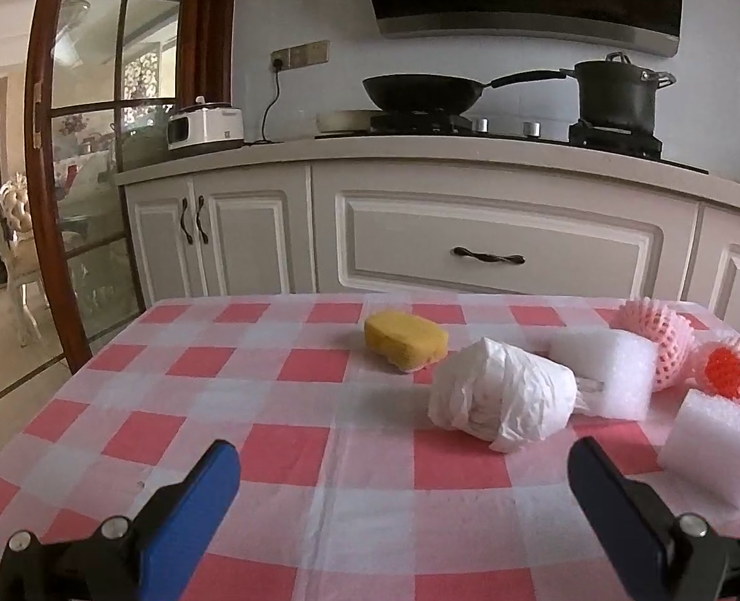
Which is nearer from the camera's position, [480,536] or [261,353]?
[480,536]

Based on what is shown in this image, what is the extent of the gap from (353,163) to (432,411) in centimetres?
60.4

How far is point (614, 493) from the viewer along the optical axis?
7.5 centimetres

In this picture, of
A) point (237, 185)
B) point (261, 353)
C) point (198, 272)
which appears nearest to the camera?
point (261, 353)

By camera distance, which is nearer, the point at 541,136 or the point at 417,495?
the point at 417,495

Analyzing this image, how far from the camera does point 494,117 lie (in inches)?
43.38

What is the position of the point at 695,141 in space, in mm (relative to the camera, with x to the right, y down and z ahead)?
(949, -508, 821)

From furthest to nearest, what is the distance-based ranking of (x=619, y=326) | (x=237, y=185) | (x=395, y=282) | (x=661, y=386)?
1. (x=237, y=185)
2. (x=395, y=282)
3. (x=619, y=326)
4. (x=661, y=386)

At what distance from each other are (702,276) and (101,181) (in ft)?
5.747

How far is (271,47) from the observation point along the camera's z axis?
1.325 m

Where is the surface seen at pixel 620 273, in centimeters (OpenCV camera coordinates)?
(43.1, -5.5, 59.2)

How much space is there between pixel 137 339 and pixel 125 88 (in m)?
1.329

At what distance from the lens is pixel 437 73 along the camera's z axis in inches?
43.99

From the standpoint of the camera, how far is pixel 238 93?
4.780 ft

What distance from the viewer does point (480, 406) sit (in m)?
0.216

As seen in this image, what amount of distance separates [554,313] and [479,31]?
1005 mm

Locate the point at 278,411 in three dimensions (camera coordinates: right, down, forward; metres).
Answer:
(-0.070, 0.082, 0.285)

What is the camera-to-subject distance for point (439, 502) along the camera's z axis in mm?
200

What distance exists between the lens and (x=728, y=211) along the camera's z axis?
0.455 meters

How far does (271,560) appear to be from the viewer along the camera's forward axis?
166 millimetres

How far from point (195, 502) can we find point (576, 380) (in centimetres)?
25.5

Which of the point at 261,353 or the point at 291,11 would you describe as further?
the point at 291,11

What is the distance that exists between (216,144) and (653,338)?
4.408 ft
